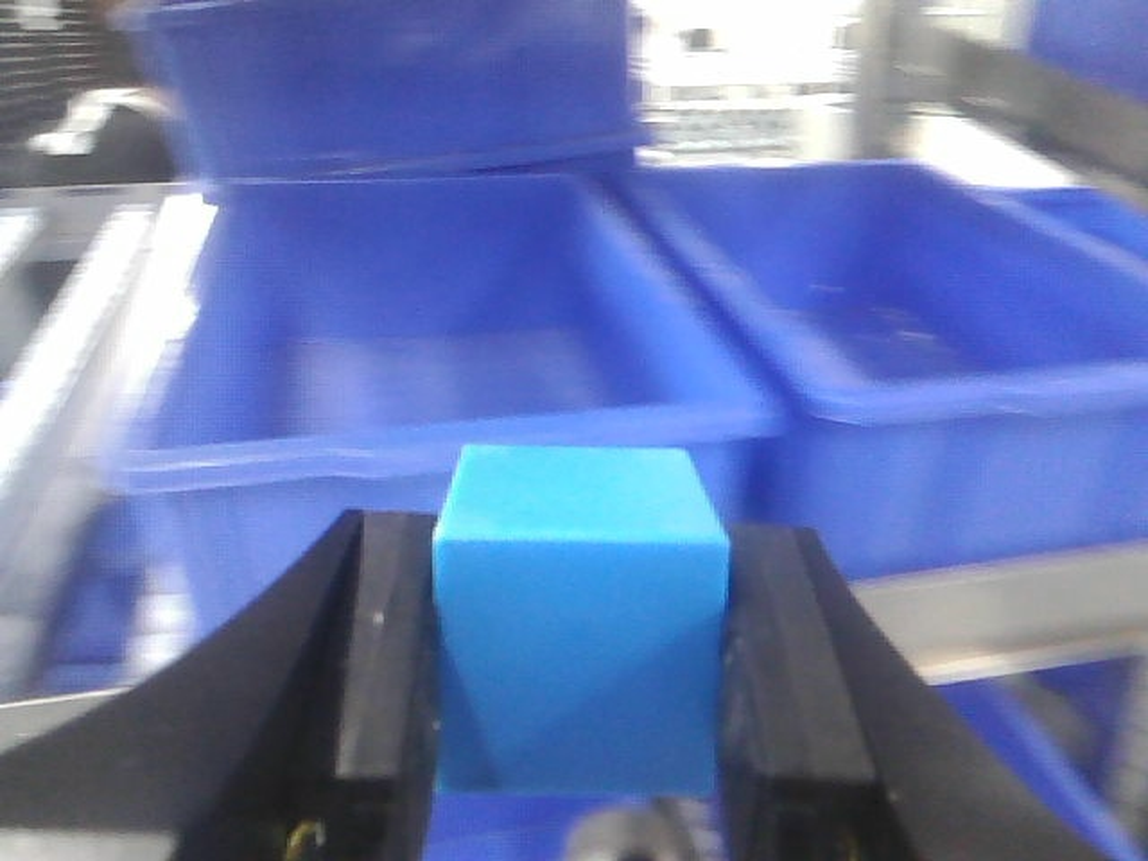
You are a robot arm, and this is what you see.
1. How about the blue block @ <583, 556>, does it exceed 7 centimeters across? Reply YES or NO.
NO
